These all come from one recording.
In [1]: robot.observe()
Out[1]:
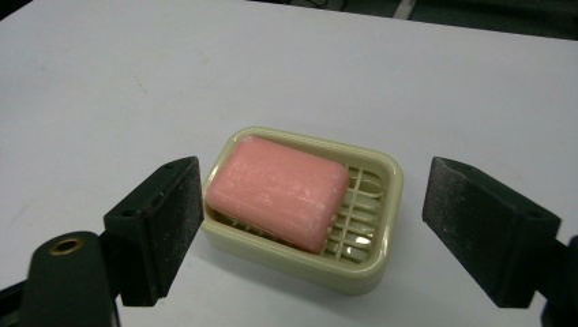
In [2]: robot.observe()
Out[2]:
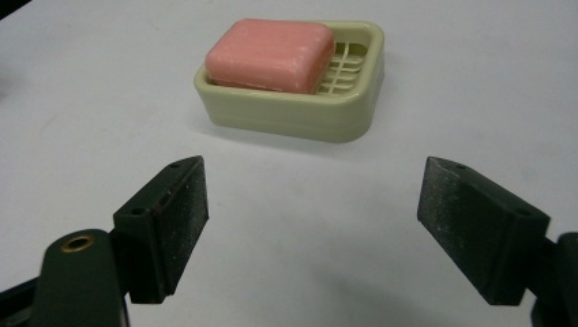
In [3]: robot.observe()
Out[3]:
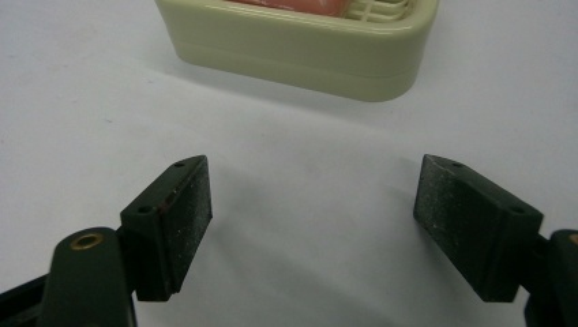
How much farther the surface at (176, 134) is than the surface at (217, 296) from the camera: 3.3 centimeters.
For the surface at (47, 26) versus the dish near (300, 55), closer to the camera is the dish near (300, 55).
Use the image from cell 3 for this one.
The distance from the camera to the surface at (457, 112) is 12.3 centimeters.
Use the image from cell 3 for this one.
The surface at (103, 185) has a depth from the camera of 12.0 centimeters.
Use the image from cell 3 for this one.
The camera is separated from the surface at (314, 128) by 12.5 centimeters.
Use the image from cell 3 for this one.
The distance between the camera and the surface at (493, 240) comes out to 6.2 centimeters.
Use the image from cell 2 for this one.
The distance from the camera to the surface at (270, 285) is 14.8 centimeters.
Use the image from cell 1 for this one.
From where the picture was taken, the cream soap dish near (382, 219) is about 16.9 centimeters away.
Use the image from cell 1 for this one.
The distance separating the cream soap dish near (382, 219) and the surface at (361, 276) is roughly 3.5 centimeters.
